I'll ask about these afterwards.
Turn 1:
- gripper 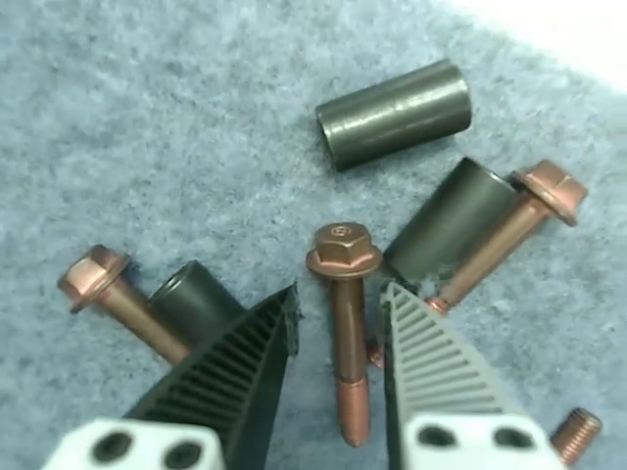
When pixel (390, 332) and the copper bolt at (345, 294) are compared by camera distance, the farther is the copper bolt at (345, 294).
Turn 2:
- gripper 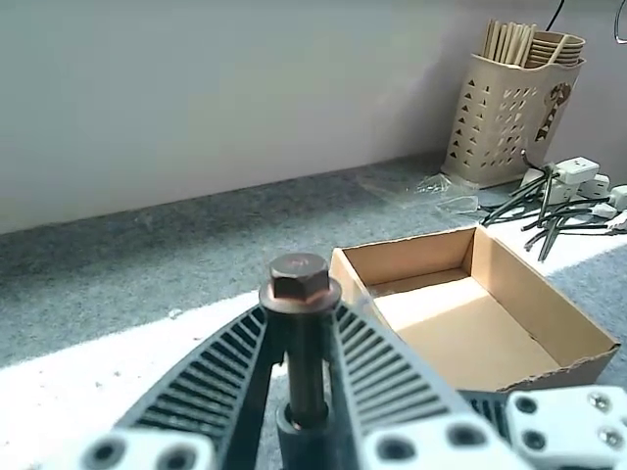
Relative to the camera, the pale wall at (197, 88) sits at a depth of 45.0 centimetres.
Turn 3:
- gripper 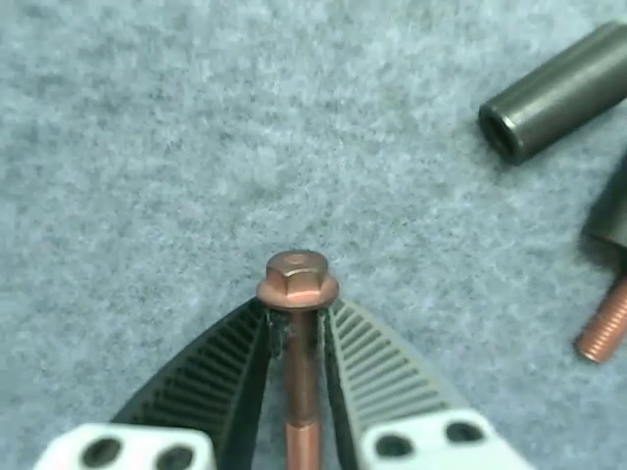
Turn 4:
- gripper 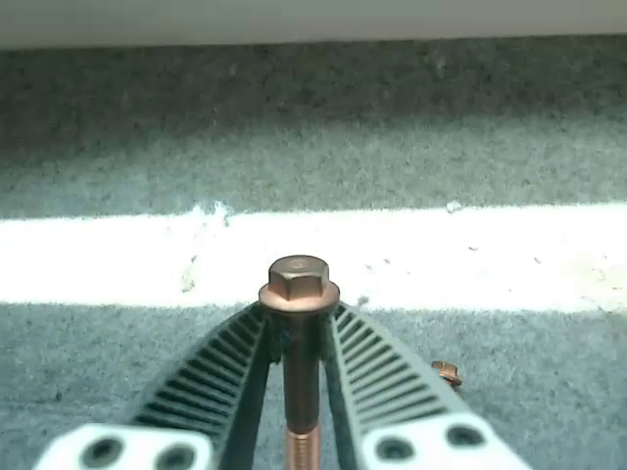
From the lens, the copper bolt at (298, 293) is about 11.3 centimetres away.
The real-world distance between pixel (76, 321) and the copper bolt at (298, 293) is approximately 22.4 centimetres.
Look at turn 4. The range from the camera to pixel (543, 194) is 32.0 centimetres.
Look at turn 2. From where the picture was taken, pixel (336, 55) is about 50.9 centimetres away.
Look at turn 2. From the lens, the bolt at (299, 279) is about 9.8 centimetres away.
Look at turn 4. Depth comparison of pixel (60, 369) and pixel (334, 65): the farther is pixel (334, 65).
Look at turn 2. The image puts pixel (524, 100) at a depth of 54.2 centimetres.
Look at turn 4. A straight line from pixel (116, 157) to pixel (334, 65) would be 19.5 centimetres long.
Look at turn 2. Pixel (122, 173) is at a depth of 45.6 centimetres.
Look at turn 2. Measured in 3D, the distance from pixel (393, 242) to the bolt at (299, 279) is 29.6 centimetres.
